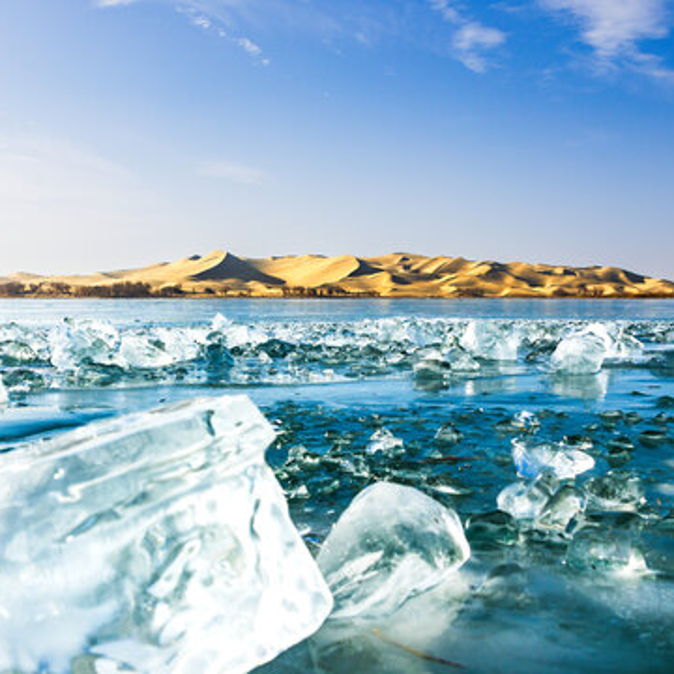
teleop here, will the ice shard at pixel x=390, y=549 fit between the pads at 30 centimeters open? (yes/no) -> Yes.
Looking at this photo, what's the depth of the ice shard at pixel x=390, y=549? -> The ice shard at pixel x=390, y=549 sits about 67.0 centimeters away.
